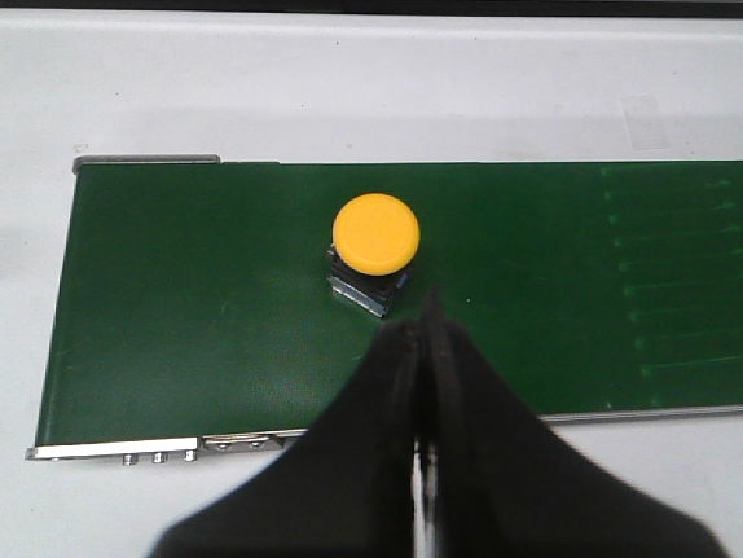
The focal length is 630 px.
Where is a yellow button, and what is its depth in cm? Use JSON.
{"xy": [376, 227], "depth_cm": 29.3}
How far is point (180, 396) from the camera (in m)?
0.316
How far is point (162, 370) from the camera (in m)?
0.320
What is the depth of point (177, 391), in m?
0.317
